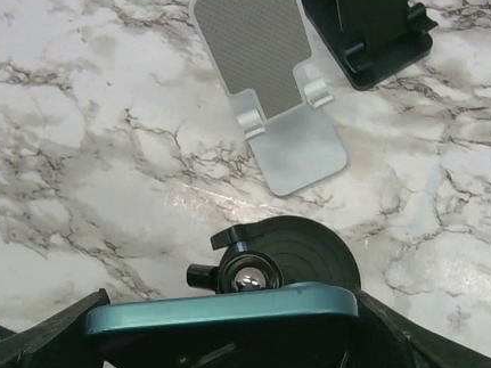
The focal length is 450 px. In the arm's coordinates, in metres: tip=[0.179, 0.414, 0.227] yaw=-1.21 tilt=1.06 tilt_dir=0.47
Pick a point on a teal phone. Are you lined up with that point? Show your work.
Teal phone: at (244, 353)
Where the gripper would land if lowered straight down: (227, 304)
Error right in the image ≈ 0.011 m
Error up in the image ≈ -0.015 m
Image right, in the arm's axes = (cos(yaw), sin(yaw)) = (cos(-1.21), sin(-1.21)) = (0.353, -0.936)
Image up, in the arm's axes = (-sin(yaw), cos(yaw)) = (0.936, 0.353)
Move = error right × image right + error up × image up = 0.011 × (0.353, -0.936) + (-0.015) × (0.936, 0.353) = (-0.010, -0.016) m
New position = tip + move = (0.179, 0.414) + (-0.010, -0.016) = (0.169, 0.398) m
Distance to move = √((-0.010)² + (-0.016)²) = 0.019 m
Lined up (within 0.02 m)? 0.019 < 0.02, so yes
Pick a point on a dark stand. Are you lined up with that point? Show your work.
Dark stand: at (360, 11)
Where the gripper would land if lowered straight down: (227, 304)
Error right in the image ≈ 0.062 m
Error up in the image ≈ 0.207 m
Image right, in the arm's axes = (cos(yaw), sin(yaw)) = (cos(-1.21), sin(-1.21)) = (0.353, -0.936)
Image up, in the arm's axes = (-sin(yaw), cos(yaw)) = (0.936, 0.353)
Move = error right × image right + error up × image up = 0.062 × (0.353, -0.936) + 0.207 × (0.936, 0.353) = (0.216, 0.015) m
New position = tip + move = (0.179, 0.414) + (0.216, 0.015) = (0.395, 0.429) m
Distance to move = √(0.216² + 0.015²) = 0.217 m
Lined up (within 0.02 m)? 0.217 ≥ 0.02, so no
